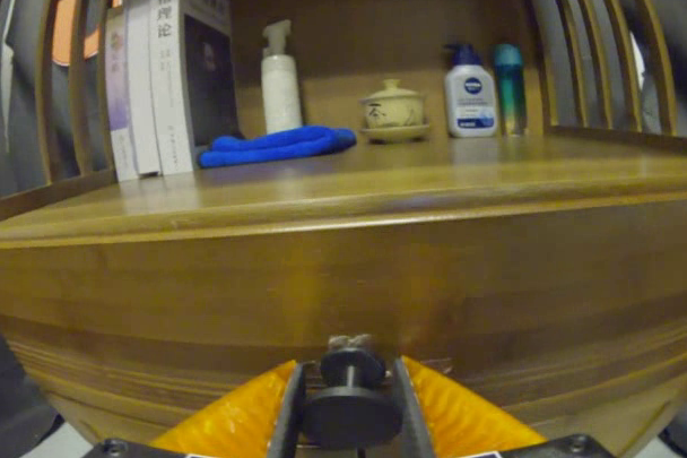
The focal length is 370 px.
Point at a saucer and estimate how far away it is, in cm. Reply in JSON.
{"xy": [396, 134], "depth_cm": 38.9}
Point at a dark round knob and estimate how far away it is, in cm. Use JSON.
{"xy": [351, 403], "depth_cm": 11.2}
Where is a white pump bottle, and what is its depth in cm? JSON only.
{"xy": [280, 86], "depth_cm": 40.7}
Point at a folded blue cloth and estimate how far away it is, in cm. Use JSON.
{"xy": [277, 145], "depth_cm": 33.9}
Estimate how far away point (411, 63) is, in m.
0.431
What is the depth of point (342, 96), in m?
0.452
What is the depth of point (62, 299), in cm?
14.9
